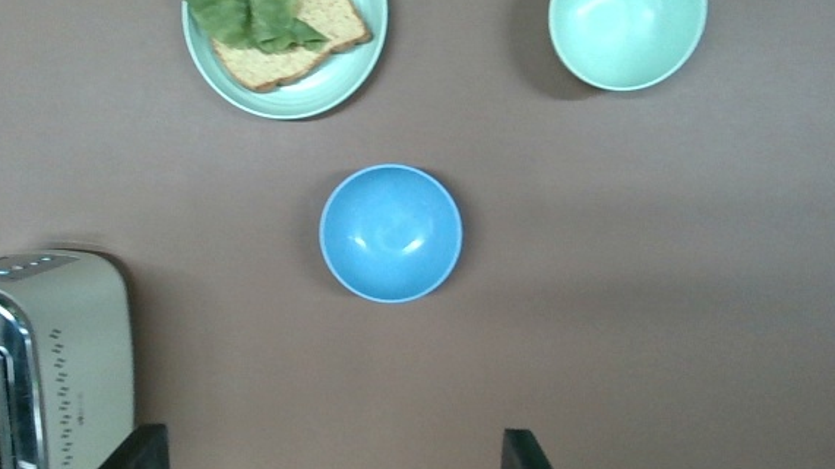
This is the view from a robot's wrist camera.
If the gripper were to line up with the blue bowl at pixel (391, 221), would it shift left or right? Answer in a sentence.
To center on the blue bowl at pixel (391, 221), the arm must translate right.
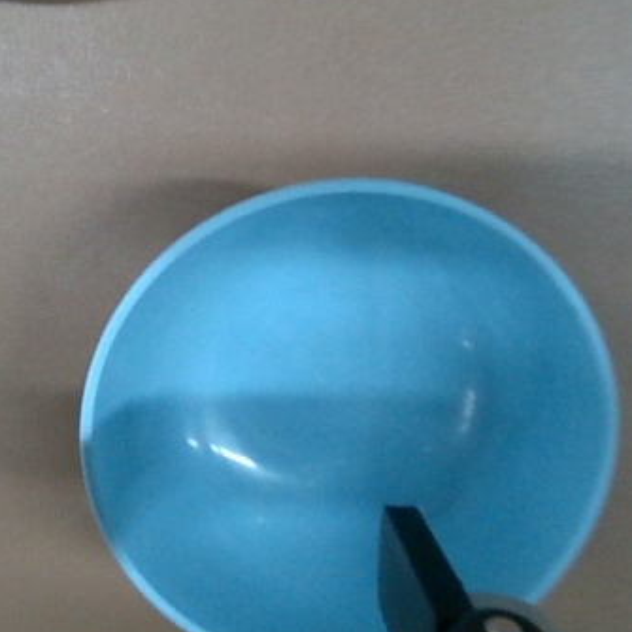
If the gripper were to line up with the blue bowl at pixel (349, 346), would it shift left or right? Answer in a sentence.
To center on the blue bowl at pixel (349, 346), the arm must translate right.
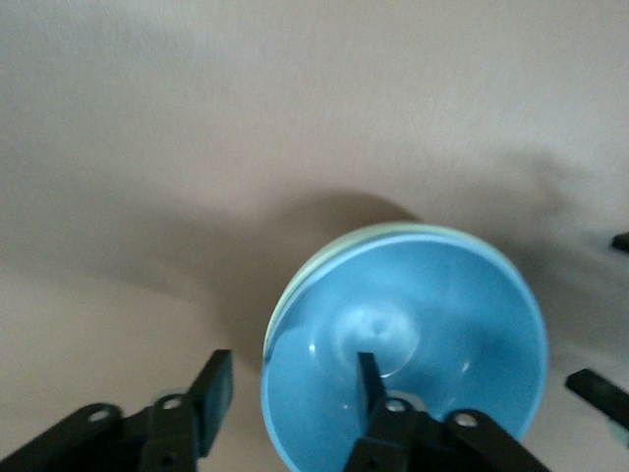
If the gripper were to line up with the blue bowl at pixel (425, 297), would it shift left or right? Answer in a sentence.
To center on the blue bowl at pixel (425, 297), the arm must translate right.
